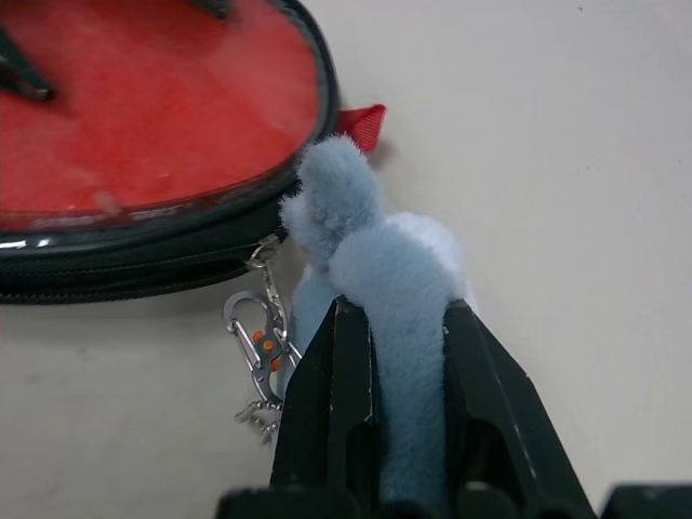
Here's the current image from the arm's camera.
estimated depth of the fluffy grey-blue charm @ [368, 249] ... 8 cm
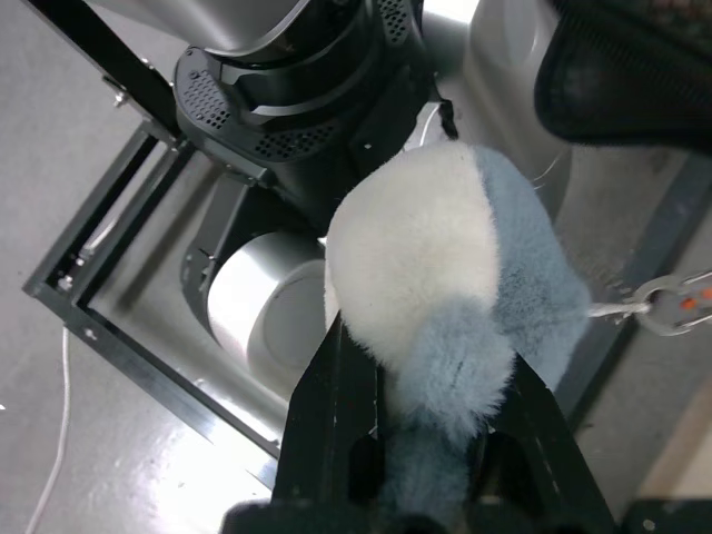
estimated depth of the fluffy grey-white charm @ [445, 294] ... 7 cm
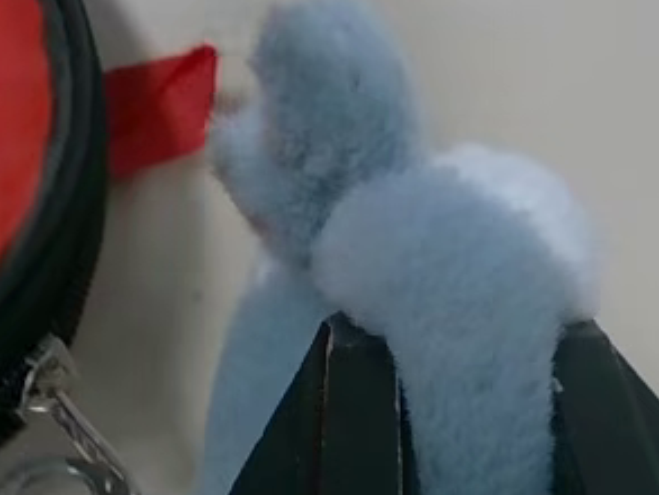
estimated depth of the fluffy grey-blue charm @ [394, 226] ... 8 cm
